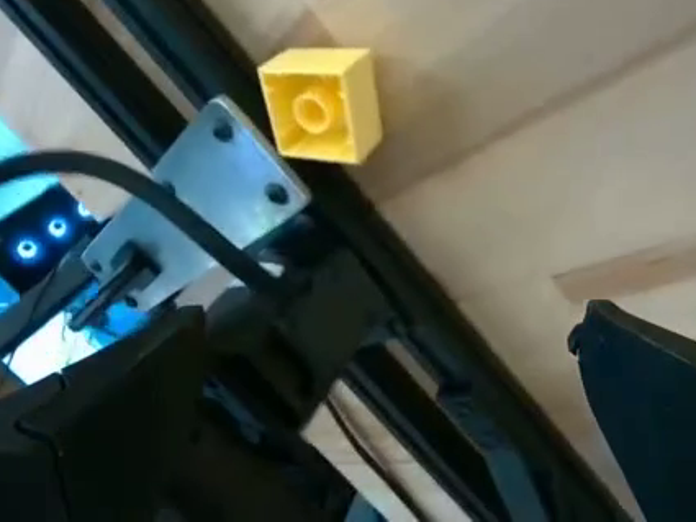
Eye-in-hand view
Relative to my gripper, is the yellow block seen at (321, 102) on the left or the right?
Left.
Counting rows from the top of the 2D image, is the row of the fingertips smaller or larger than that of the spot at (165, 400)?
Smaller.
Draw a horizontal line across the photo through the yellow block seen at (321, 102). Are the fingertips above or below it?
Below.
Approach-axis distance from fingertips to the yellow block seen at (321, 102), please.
Approximately 2.9 inches.
